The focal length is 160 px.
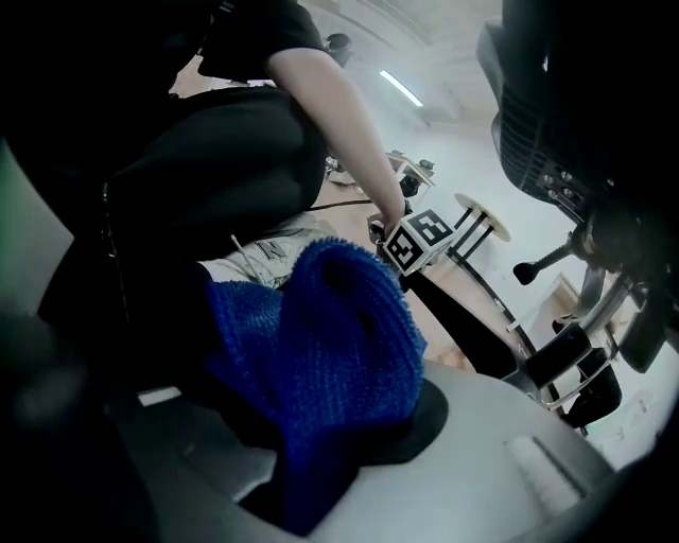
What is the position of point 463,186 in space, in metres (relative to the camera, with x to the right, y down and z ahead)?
(2.129, -1.363, 2.129)

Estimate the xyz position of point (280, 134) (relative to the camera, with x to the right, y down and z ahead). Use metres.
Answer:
(-0.059, -0.137, 0.132)

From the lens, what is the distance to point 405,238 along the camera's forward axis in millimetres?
217

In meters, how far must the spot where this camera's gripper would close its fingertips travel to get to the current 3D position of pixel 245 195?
0.15

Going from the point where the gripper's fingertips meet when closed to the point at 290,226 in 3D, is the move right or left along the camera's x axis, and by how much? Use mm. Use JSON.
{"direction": "left", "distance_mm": 59}

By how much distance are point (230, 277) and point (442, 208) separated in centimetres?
311.8

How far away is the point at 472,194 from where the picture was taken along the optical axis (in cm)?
200.1

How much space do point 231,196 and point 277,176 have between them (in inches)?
2.22

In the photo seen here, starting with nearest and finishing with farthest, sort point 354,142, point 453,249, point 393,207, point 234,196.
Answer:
point 234,196 < point 354,142 < point 393,207 < point 453,249

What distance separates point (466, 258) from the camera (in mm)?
1960

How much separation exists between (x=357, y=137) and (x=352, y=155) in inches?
1.07

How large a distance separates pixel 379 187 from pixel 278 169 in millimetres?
158

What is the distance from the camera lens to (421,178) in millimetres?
2312

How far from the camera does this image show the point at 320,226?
0.25m

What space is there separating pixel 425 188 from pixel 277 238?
10.895 ft

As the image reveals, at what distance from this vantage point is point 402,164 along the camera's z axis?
201.8 centimetres

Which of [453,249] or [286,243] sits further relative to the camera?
[453,249]

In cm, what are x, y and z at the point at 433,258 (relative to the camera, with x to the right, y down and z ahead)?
(15.1, -1.3, 23.0)

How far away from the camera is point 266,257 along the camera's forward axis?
180 mm

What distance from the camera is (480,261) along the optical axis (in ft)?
6.07

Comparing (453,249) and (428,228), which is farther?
(453,249)

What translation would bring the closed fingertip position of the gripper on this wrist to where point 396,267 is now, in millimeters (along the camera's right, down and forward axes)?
(111, -50, 167)

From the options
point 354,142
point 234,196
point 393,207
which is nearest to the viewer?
point 234,196

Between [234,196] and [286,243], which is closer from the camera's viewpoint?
[234,196]

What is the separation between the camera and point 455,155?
223.6 cm

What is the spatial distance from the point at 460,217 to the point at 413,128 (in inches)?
110.76
